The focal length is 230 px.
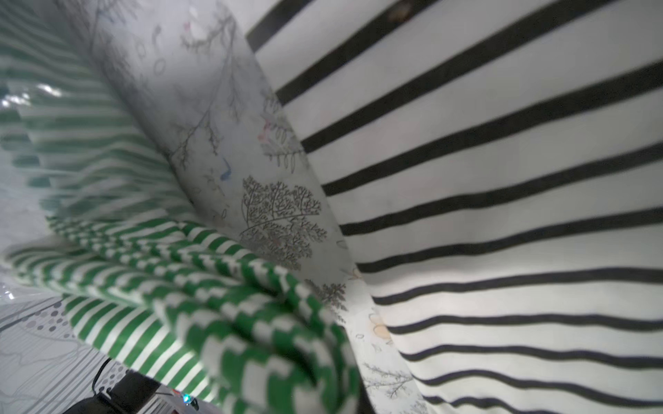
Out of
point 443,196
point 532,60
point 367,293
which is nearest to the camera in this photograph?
point 532,60

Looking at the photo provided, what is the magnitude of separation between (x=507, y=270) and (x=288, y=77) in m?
0.10

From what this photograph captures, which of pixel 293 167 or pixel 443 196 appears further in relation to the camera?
pixel 293 167

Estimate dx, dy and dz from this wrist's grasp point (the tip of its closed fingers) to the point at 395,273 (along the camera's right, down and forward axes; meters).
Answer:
(0.029, -0.023, 0.007)

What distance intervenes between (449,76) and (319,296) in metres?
0.13

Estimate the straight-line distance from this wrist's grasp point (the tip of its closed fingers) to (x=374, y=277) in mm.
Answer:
31

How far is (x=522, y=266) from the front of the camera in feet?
0.27

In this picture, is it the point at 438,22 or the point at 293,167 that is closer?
the point at 438,22

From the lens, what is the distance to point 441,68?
0.213 feet

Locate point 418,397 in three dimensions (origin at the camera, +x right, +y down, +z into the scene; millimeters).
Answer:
(62, 123, 160)

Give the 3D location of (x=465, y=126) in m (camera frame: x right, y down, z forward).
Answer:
(0.041, -0.022, 0.069)

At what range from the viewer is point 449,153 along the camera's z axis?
7.3 cm

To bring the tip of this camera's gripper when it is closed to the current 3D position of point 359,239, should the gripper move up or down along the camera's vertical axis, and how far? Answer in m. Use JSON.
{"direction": "up", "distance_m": 0.038}

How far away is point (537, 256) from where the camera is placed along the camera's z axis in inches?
3.16

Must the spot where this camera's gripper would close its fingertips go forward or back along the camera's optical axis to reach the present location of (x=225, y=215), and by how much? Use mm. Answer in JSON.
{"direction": "forward", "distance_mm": 53}

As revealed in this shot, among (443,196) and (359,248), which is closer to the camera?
(443,196)

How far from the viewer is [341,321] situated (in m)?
0.15

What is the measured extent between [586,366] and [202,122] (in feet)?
0.64

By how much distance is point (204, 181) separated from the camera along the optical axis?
0.459 feet

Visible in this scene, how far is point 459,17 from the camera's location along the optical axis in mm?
59

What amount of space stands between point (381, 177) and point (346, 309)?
92mm

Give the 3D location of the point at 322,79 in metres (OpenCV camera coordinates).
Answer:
(-0.002, -0.040, 0.077)

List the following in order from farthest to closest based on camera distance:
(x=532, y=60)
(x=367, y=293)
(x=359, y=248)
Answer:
(x=367, y=293)
(x=359, y=248)
(x=532, y=60)

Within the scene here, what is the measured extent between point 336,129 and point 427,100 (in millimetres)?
31

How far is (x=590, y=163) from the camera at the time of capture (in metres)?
0.06

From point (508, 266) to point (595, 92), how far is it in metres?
0.05

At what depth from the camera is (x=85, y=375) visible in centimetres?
61.9
